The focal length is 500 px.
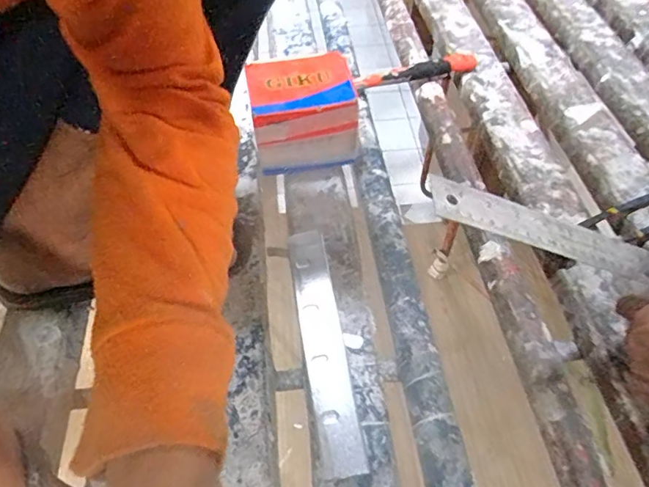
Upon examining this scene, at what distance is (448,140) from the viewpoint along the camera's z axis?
0.66 m

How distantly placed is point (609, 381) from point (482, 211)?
0.834 feet

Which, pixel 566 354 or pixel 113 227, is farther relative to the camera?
pixel 566 354

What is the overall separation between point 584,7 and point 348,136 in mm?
537

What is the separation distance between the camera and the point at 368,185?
0.62 m

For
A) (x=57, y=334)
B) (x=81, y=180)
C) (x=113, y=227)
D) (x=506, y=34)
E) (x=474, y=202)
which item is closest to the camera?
(x=113, y=227)

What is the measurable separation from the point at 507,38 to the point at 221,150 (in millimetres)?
684

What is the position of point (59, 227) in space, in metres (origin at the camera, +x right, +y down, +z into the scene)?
(-0.240, -0.014, 0.445)

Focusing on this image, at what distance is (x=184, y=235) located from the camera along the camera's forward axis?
0.24 metres

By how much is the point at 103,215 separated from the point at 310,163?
37.7 centimetres

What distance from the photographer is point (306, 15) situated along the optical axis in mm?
882

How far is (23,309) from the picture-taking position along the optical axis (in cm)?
50.8

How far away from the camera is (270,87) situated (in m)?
0.57

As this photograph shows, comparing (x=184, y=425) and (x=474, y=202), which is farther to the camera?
(x=474, y=202)

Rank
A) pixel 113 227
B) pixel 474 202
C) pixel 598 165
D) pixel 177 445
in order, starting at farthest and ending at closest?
pixel 598 165, pixel 474 202, pixel 113 227, pixel 177 445

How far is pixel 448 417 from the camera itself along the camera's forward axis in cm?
44.7

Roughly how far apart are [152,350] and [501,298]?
409 millimetres

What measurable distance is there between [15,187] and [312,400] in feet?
1.05

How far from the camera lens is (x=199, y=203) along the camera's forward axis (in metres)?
0.26

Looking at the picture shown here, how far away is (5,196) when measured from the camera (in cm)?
43.1

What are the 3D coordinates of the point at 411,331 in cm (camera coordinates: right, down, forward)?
(8.7, 8.8, 49.7)

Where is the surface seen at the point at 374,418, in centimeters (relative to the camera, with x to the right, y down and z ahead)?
(4.5, 15.7, 44.7)
